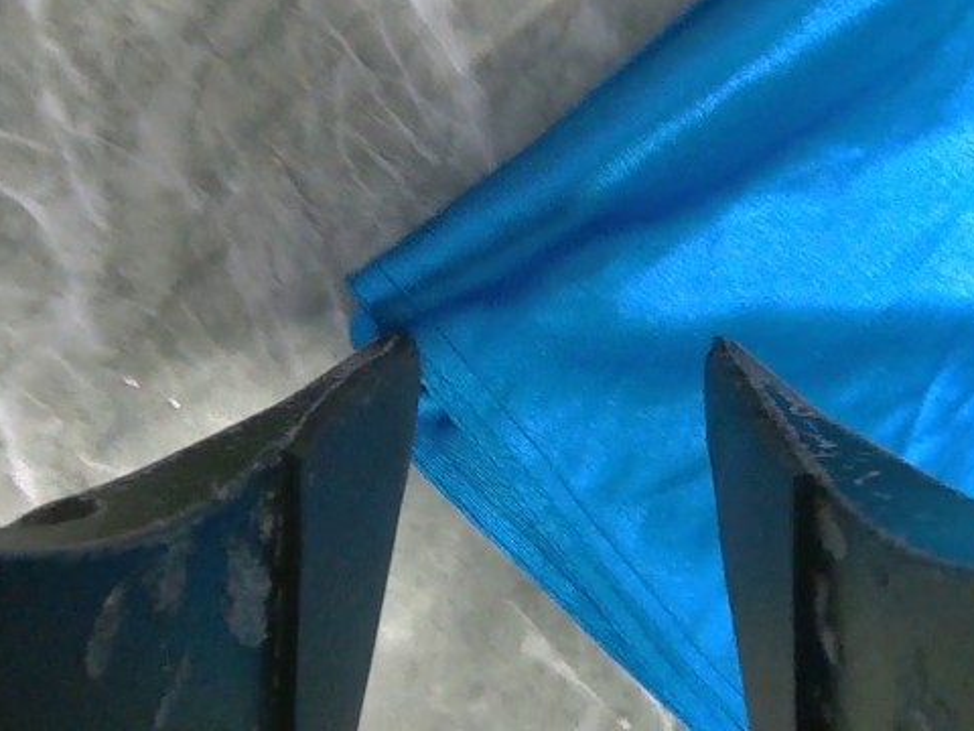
The bright blue cloth napkin at (910, 177) has a depth from the camera of 8.3 inches.
Seen from the wrist camera, the bright blue cloth napkin at (910, 177) is offset from the fingertips by 3.2 inches to the right.
